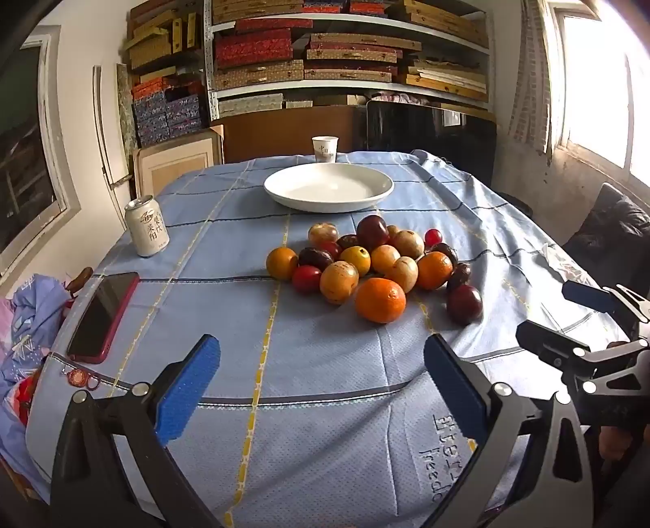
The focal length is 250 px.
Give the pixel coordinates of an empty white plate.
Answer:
(329, 188)

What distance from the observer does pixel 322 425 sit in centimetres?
14.5

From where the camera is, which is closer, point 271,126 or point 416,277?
point 416,277

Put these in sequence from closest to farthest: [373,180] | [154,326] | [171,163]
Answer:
[154,326] → [373,180] → [171,163]

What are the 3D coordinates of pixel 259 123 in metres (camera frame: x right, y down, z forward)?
(-0.364, -0.852, 1.265)

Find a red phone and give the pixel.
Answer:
(104,317)

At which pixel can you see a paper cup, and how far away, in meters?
(325, 148), 0.629 meters

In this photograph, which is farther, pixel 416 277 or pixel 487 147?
pixel 487 147

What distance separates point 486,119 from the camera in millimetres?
1196

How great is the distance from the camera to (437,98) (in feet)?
4.198

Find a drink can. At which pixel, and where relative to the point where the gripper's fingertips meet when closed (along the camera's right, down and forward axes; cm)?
(147, 226), offset (-27.0, -10.0, 18.6)

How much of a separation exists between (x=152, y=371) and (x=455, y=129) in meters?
1.777

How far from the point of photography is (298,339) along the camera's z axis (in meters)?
0.221

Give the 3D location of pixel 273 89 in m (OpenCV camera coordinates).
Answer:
(-0.286, -1.060, 1.194)

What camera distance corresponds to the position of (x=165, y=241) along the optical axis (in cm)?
35.9

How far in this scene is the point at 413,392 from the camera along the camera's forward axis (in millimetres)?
151

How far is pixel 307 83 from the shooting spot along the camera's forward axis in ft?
3.825

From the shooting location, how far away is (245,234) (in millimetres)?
383

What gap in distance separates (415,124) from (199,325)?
5.012 ft

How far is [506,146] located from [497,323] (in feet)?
5.783

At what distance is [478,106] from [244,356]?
200.8cm
